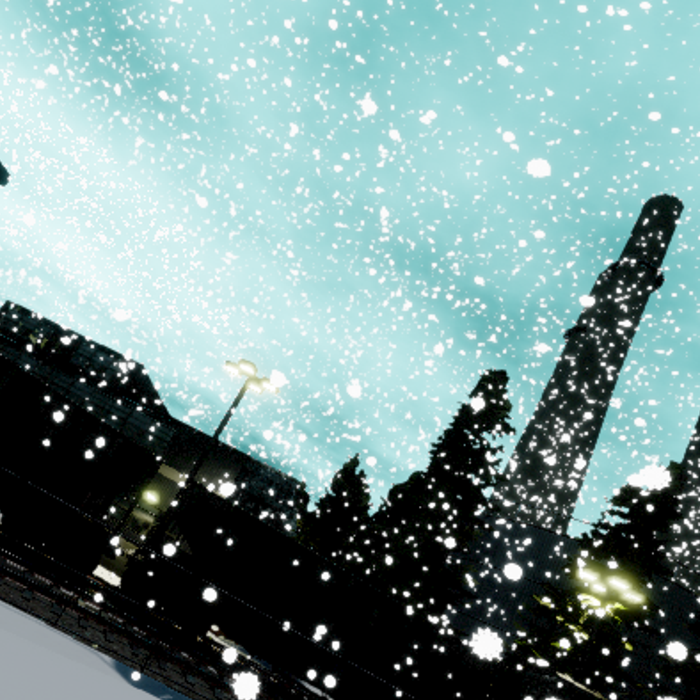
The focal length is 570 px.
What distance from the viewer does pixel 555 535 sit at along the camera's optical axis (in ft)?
106

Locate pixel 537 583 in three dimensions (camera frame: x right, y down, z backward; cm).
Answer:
(994, 1286, -3106)

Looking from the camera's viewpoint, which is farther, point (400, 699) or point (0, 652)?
point (400, 699)

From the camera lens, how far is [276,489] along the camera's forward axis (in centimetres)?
3367

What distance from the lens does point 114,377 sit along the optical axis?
105 ft

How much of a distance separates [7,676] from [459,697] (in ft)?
52.3

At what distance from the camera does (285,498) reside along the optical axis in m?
36.7

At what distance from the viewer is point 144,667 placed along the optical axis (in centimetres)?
1026

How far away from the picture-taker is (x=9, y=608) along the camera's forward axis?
9.27 m

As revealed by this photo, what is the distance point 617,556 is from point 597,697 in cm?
851

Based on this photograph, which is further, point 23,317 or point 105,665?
point 23,317

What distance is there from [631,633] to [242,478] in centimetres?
2109

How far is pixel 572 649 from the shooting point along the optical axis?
898 inches

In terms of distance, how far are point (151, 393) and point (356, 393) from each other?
1286 inches

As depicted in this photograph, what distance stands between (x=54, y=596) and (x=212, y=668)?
6.42 m

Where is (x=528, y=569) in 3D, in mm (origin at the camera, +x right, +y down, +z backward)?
(9642, 12325, -31697)

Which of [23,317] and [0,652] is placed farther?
[23,317]

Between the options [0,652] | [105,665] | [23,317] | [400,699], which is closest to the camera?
[0,652]

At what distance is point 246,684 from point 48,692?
15.7 ft

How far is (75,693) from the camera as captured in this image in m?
6.67

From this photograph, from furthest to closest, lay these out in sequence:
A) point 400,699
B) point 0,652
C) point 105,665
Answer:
point 400,699 > point 105,665 > point 0,652

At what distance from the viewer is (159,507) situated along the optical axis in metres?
25.1

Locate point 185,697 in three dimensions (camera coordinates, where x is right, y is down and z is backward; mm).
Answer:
(-3734, 7900, -11561)
